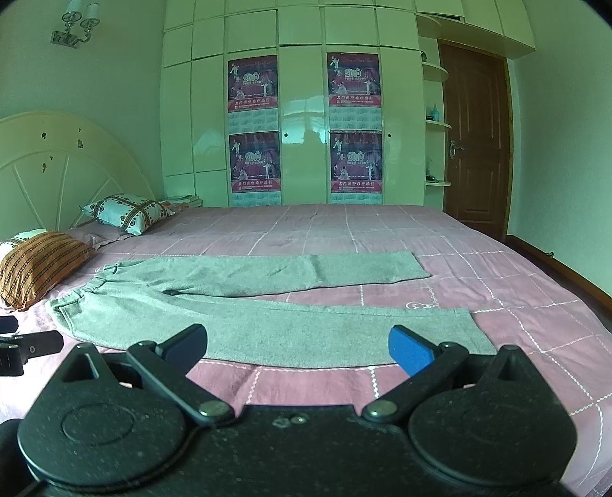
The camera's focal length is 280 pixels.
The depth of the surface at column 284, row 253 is 83.3 cm.
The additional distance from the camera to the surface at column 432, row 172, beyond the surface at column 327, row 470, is 232.2 cm.
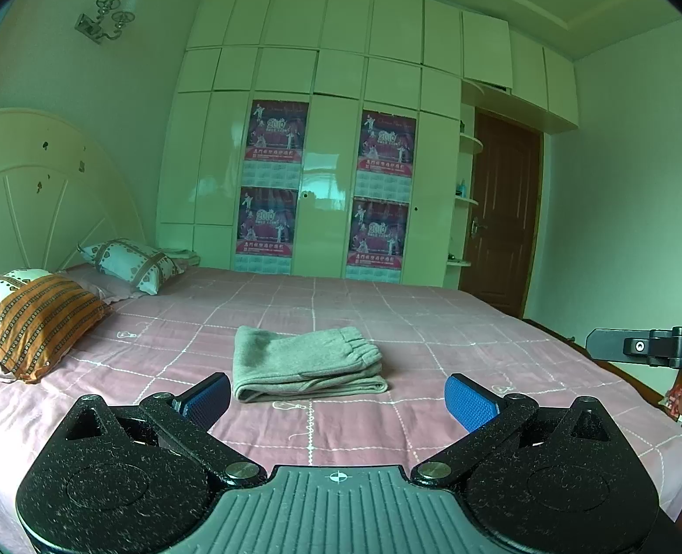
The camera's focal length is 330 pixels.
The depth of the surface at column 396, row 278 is 236.3 cm.
